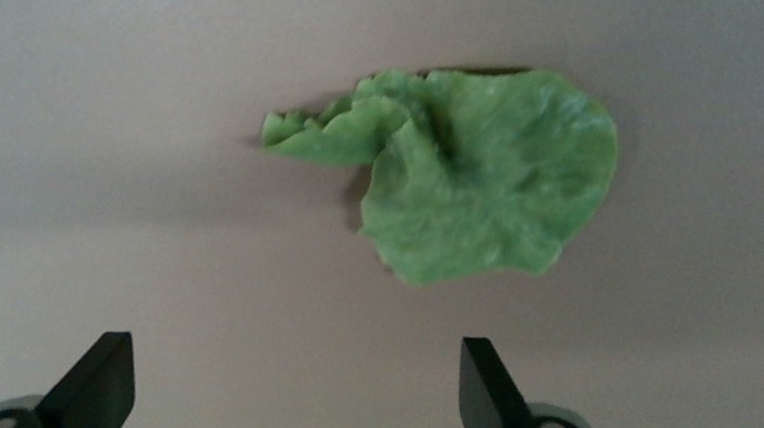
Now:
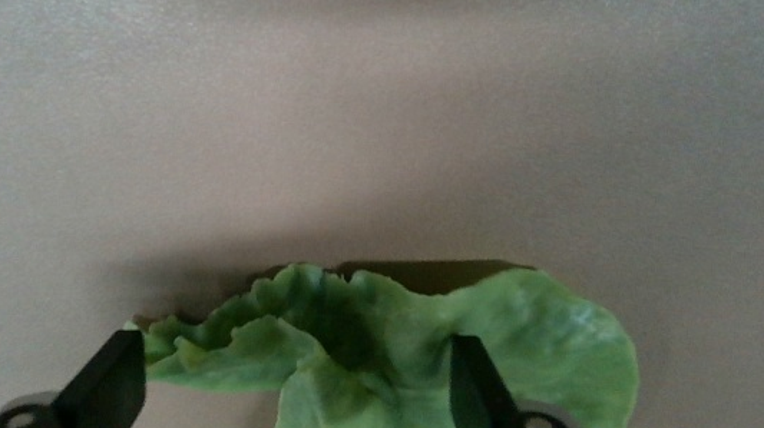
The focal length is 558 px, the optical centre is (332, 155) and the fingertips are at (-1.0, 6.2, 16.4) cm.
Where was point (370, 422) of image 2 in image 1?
[438, 174]
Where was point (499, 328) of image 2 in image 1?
[526, 115]
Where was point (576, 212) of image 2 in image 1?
[581, 33]
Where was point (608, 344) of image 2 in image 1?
[598, 127]
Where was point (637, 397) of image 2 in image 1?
[616, 166]
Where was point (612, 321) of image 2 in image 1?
[602, 110]
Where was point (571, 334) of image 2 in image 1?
[573, 119]
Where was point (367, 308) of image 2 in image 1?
[438, 95]
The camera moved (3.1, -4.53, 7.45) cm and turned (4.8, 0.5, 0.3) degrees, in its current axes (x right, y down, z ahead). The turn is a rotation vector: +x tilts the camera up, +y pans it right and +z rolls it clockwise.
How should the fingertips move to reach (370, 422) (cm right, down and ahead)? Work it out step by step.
Same point in image 1: (438, 174)
Lens distortion: small
Without the rotation = (438, 174) rotated by (-4.8, -0.5, -0.3) degrees = (434, 220)
Parallax in y = 220 - 422 = -202 px
Pixels from centre = 220 - 155 = 65 px
Depth = (focal length × move down - pixels from centre × move ahead) / parallax = (558 × (-4.53) - 65 × 7.45) / (-202) = (-2527.74 - 484.25) / (-202) = -3011.99 / (-202) = 14.9 cm
Right of the camera = (x - centre x) × depth / focal length = (370 - 332) × 14.9 / 558 = 1.0 cm
Down from the camera = (y - centre y) × depth / focal length = (422 - 155) × 14.9 / 558 = 7.1 cm
From the fingertips = (right, down, depth) - fingertips = (1.0, 7.1, 14.9) - (-1.0, 6.2, 16.4) = (2.0, 0.9, -1.5) cm
Would closing now pinch that exact spot? maybe
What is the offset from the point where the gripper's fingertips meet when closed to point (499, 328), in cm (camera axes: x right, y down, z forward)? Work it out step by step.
Same point in image 1: (526, 115)
Lens distortion: small
Without the rotation = (526, 115) rotated by (-4.8, -0.5, -0.3) degrees = (520, 161)
Parallax in y = 161 - 328 = -167 px
Pixels from centre = 161 - 155 = 6 px
Depth = (focal length × move down - pixels from centre × move ahead) / parallax = (558 × (-4.53) - 6 × 7.45) / (-167) = (-2527.74 - 44.7) / (-167) = -2572.44 / (-167) = 15.4 cm
Right of the camera = (x - centre x) × depth / focal length = (499 - 332) × 15.4 / 558 = 4.6 cm
Down from the camera = (y - centre y) × depth / focal length = (328 - 155) × 15.4 / 558 = 4.8 cm
From the fingertips = (right, down, depth) - fingertips = (4.6, 4.8, 15.4) - (-1.0, 6.2, 16.4) = (5.6, -1.4, -1.0) cm
Would closing now pinch that exact spot? no
